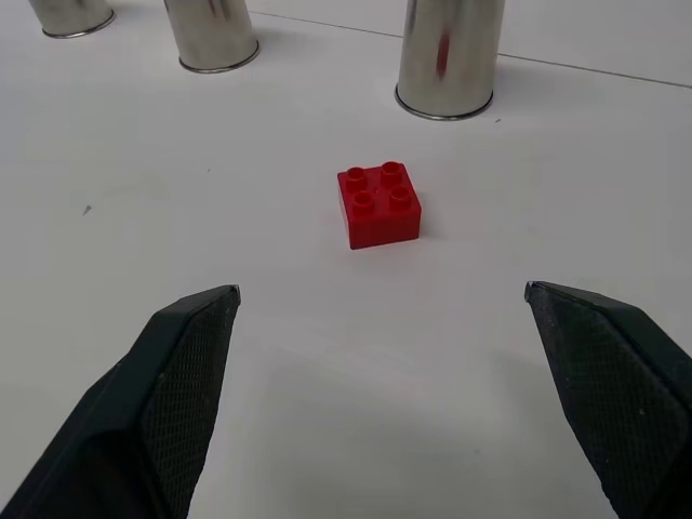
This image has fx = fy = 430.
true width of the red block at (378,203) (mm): 32
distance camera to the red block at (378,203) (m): 0.181
